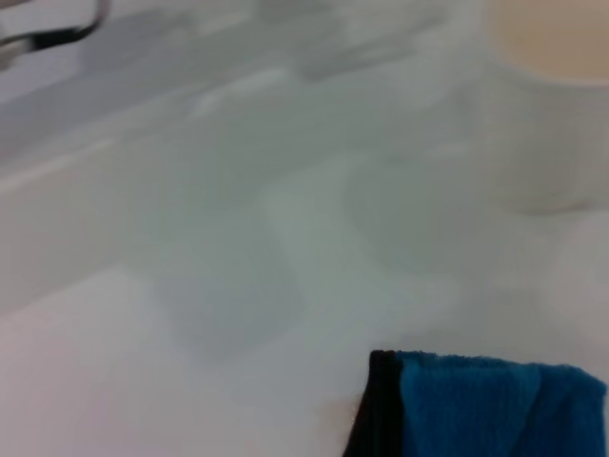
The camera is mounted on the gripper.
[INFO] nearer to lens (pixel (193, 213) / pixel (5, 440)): Pixel (5, 440).
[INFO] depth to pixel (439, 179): 29.0 cm.
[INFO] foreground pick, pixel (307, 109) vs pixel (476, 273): Pixel (476, 273).
